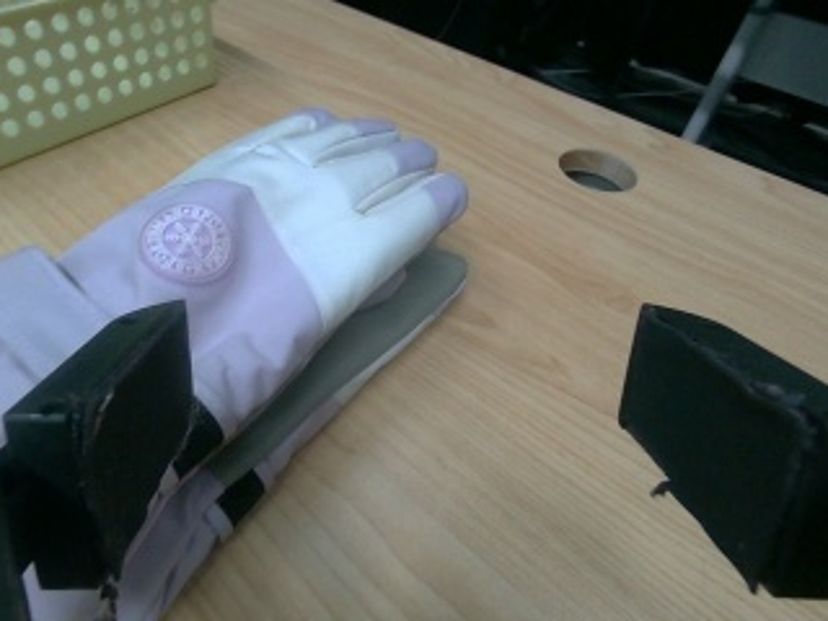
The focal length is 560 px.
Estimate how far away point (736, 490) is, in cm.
7.1
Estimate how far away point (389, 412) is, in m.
0.227
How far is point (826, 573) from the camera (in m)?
0.066
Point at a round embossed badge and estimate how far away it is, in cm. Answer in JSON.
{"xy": [185, 241], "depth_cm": 17.9}
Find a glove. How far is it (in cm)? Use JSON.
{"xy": [293, 221], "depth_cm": 19.8}
